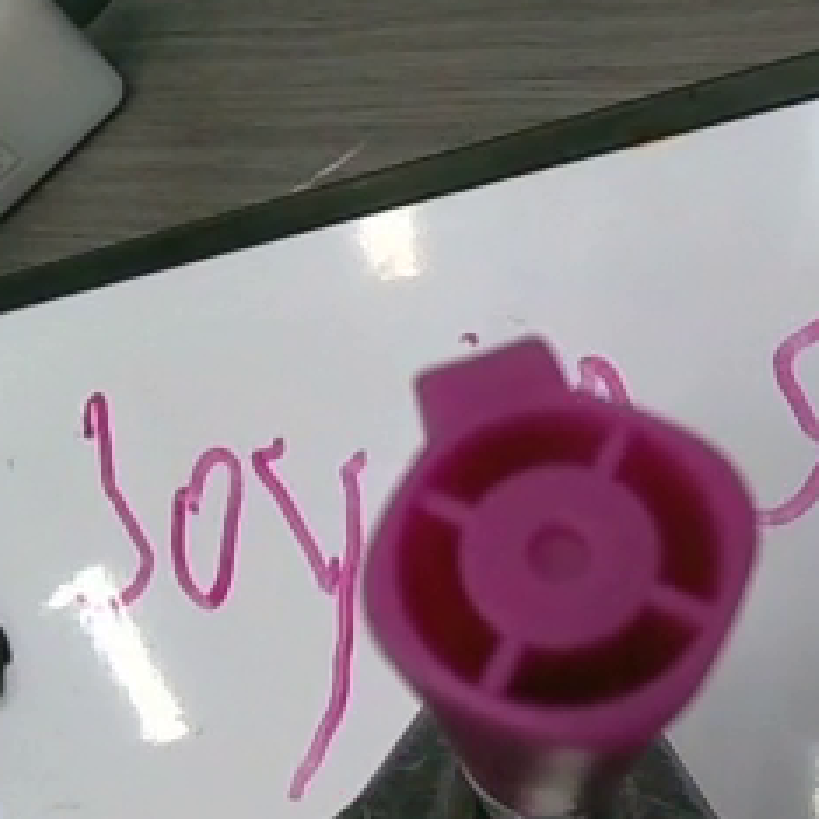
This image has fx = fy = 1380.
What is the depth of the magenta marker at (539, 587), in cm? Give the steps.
True span ≈ 1.6 cm
Edge pixels: (394, 499), (699, 684)
Apparent span = √((699 − 394)² + (684 − 499)²) = 357 px
Distance from the camera = focal length × true span ÷ apparent span = 1380 × 1.6 ÷ 357 = 6.2 cm
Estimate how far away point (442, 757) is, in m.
0.122
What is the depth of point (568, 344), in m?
0.184
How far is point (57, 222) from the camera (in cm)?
43.6
